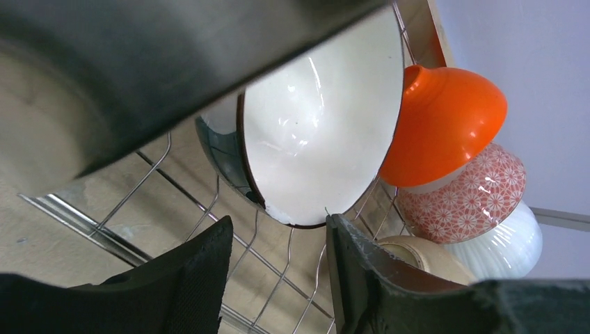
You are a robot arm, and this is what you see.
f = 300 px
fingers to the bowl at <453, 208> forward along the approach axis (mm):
58
